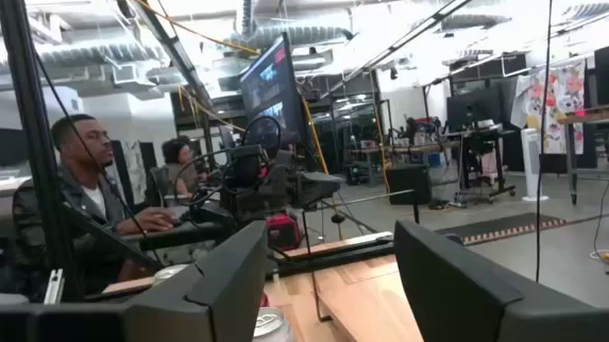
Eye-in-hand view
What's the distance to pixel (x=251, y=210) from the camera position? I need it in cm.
Estimated at 66 centimeters.
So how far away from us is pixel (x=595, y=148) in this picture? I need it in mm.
Close to 3561 millimeters.
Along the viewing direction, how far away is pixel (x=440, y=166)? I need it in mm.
Around 4874 millimeters.
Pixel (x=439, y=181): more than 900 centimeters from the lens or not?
no
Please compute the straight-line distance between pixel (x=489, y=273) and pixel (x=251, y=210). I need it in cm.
About 61 centimeters, straight-line.
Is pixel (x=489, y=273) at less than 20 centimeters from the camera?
yes
